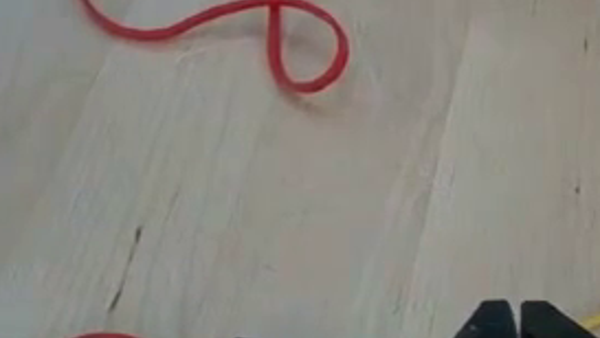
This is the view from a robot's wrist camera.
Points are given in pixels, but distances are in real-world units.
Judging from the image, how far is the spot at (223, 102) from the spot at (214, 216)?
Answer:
33 mm
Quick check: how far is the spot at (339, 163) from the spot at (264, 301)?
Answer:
40 mm
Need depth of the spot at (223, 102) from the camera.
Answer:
196 mm
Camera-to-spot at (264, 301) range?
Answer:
170 mm
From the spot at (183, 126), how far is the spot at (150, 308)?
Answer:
49 mm
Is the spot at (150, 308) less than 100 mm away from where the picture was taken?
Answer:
no
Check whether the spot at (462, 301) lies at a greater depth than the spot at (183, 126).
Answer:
no
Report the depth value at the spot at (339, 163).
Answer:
185 mm
